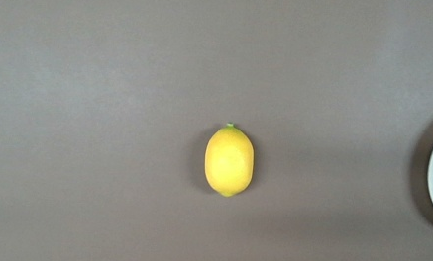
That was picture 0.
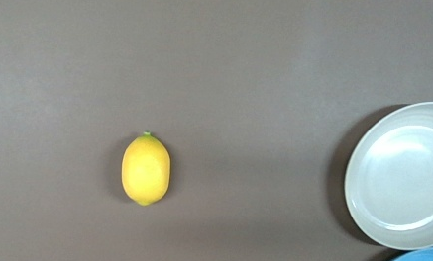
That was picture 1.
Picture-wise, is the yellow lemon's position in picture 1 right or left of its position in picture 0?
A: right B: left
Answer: B: left
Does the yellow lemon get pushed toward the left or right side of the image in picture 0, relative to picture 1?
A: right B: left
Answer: A: right
